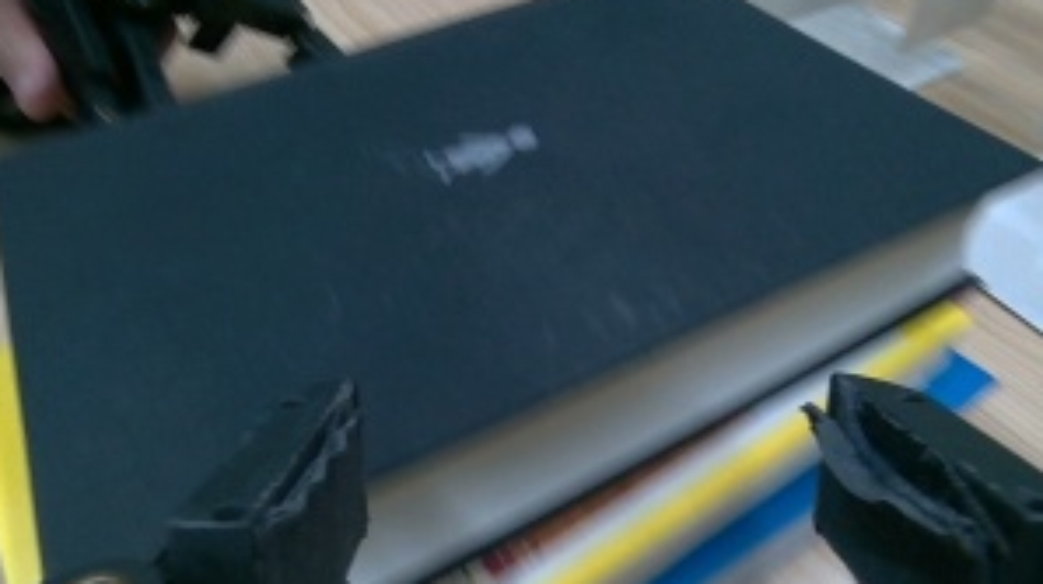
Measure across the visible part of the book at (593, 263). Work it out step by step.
Physical size ≈ 21.8 cm
Endpoints: (27, 427), (1002, 146)
Size in the image = √((1002 − 27)² + (427 − 146)²) = 1015 px
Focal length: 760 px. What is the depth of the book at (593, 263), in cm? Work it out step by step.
Depth = focal length × physical size ÷ size in the image = 760 × 21.8 ÷ 1015 = 16.3 cm
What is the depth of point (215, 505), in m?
0.067
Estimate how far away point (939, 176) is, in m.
0.179
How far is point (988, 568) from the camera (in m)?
0.067
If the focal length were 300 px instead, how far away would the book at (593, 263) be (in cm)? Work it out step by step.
Depth = focal length × physical size ÷ size in the image = 300 × 21.8 ÷ 1015 = 6.4 cm
